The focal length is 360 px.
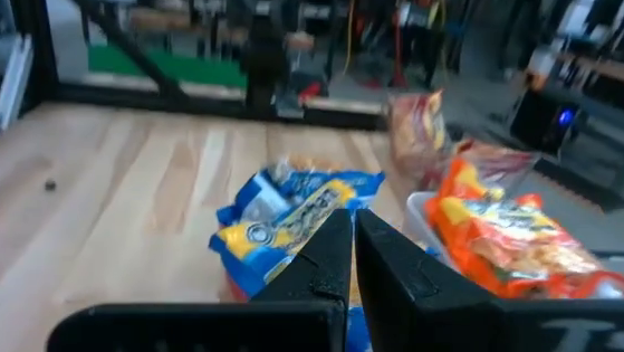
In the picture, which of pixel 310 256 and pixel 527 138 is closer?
pixel 310 256

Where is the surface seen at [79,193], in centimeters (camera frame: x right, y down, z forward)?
(-26.6, 2.0, 42.6)

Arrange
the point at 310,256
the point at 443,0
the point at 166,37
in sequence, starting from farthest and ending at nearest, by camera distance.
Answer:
the point at 443,0 > the point at 166,37 > the point at 310,256

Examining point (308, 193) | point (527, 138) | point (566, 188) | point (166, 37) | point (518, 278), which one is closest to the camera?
point (518, 278)

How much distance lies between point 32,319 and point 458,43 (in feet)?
17.19

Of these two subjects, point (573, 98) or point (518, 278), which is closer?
point (518, 278)

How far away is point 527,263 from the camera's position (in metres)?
0.26

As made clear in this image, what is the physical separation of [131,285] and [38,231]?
12.2 centimetres

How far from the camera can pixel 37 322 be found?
28.8 cm

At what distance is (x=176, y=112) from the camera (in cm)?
66.5

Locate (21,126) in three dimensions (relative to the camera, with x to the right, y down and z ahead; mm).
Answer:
(-423, -72, 541)

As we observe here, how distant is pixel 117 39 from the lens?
1.949 ft

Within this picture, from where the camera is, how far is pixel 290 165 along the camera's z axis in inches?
12.67

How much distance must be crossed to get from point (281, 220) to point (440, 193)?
0.17m

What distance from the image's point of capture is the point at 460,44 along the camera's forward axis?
469.6cm

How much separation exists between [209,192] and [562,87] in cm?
389.6

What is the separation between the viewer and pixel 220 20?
0.46 metres

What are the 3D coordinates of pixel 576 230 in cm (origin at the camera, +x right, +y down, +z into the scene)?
(167.6, 34.7, 222.2)

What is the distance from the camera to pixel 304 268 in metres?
0.07

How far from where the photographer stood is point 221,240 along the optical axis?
26.5cm

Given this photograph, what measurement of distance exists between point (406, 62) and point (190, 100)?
178.22 inches

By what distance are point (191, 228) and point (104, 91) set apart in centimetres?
42.5

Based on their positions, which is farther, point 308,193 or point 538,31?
point 538,31
